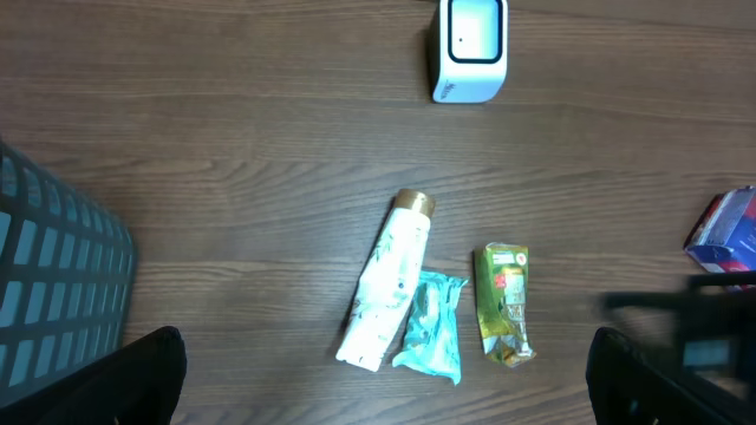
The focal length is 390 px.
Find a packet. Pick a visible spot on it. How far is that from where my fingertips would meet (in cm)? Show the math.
Where the fingertips would meet: at (376, 349), depth ≈ 9.5 cm
Packet: at (429, 354), depth ≈ 42.5 cm
Ahead = object depth - fingertip depth = 42.5 - 9.5 = 33.0 cm
Right of the fingertips ≈ 5.5 cm
Down from the fingertips ≈ 12.3 cm
Distance = sqrt(ahead^2 + right^2 + down^2) = sqrt(33.0^2 + 5.5^2 + 12.3^2) = 35.6 cm
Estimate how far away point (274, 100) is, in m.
0.494
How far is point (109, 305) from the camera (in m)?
0.360
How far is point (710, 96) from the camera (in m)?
0.606
